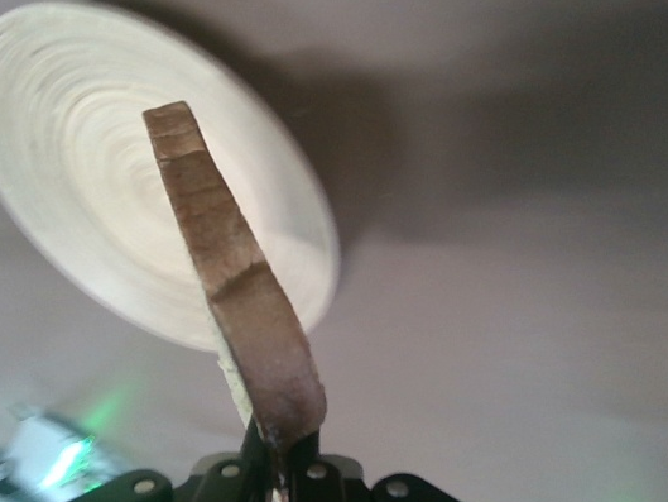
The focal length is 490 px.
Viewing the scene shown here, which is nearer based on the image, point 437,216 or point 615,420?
point 437,216

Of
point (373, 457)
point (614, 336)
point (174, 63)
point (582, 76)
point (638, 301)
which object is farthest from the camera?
point (373, 457)

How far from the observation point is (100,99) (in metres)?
0.33

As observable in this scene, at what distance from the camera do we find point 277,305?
0.431ft

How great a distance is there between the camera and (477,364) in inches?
15.97

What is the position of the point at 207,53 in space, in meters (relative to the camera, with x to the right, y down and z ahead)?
(-0.079, -0.124, 0.305)

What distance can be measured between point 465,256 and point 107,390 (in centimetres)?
59.1

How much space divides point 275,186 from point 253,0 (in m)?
0.11

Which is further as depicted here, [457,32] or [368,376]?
[368,376]

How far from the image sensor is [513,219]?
0.31 metres

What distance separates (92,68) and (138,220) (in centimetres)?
13.5

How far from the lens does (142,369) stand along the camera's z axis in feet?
2.03

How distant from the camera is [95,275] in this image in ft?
1.47

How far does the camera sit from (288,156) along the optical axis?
0.28m

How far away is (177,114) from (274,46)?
127 mm

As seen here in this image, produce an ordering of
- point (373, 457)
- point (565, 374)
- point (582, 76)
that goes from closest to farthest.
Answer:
point (582, 76) < point (565, 374) < point (373, 457)

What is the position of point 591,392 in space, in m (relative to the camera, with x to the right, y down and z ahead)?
(0.201, 0.111, 0.383)

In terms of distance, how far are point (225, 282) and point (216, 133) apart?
20.9cm

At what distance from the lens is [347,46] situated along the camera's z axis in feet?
0.90

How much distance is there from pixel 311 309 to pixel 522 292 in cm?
15.3

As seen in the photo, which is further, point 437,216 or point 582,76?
point 437,216

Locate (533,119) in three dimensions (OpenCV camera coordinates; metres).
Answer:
(0.107, -0.071, 0.266)

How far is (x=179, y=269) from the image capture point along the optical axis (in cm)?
43.5
